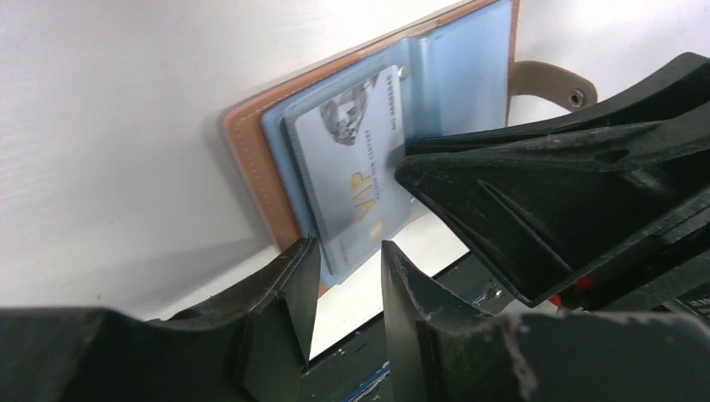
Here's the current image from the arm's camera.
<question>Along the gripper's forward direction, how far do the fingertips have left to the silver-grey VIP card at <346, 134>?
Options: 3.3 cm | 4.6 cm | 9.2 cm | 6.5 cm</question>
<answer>3.3 cm</answer>
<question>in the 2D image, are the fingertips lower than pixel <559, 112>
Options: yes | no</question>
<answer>yes</answer>
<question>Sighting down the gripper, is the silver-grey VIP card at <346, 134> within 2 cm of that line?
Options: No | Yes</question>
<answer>No</answer>
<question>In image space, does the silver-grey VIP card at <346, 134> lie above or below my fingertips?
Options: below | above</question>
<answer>above</answer>
